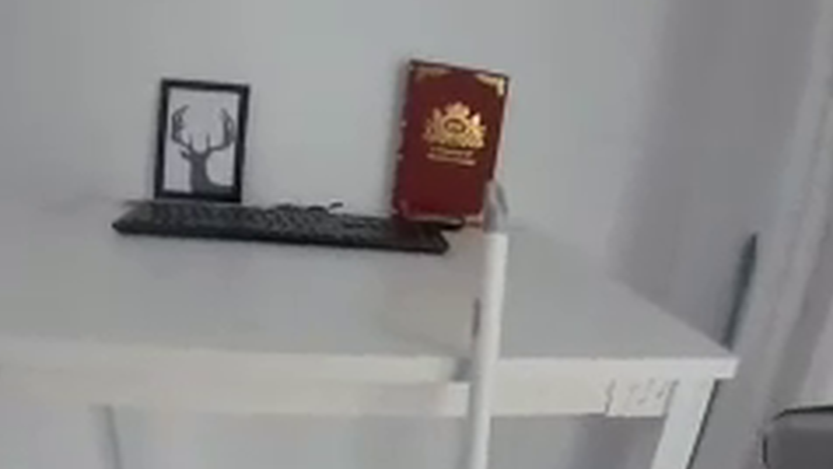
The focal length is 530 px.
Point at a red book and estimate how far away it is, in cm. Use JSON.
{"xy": [449, 113], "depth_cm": 88.7}
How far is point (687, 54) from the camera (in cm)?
101.5
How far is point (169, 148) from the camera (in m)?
0.802
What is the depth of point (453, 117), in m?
0.890
